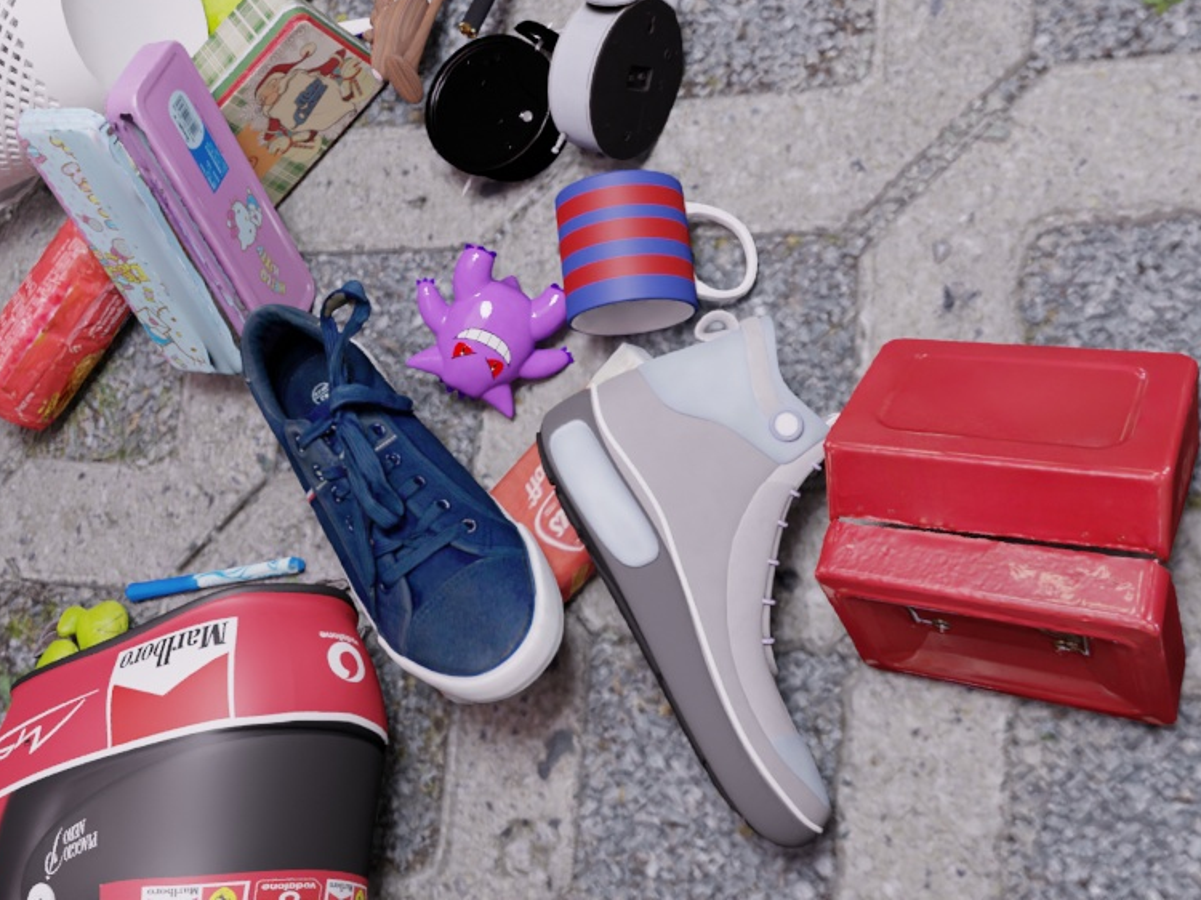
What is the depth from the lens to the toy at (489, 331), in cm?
88.8
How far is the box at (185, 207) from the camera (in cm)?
92.0
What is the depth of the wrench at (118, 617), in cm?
97.3
